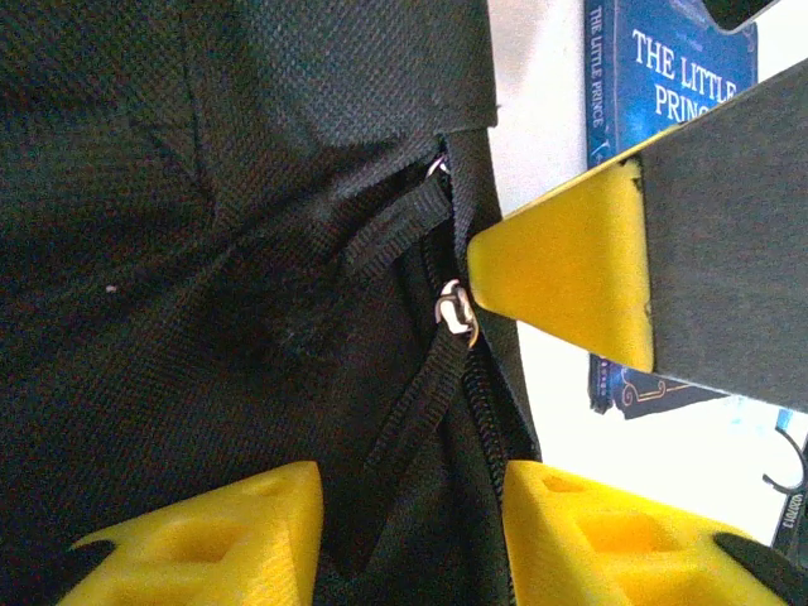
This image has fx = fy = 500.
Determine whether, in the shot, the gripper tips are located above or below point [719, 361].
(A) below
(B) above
(A) below
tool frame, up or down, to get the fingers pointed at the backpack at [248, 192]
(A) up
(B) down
(A) up
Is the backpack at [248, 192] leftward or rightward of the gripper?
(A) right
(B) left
(B) left
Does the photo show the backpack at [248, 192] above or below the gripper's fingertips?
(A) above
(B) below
(A) above
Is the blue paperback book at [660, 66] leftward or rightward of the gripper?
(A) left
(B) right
(B) right
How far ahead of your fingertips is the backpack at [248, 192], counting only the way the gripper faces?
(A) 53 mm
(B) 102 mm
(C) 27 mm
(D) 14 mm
(D) 14 mm
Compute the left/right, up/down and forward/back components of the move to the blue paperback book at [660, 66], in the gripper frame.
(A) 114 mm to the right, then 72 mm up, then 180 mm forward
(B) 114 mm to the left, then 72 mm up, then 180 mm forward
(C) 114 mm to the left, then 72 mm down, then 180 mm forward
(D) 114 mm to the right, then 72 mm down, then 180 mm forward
(A) 114 mm to the right, then 72 mm up, then 180 mm forward
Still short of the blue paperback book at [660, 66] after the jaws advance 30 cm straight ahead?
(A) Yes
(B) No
(B) No
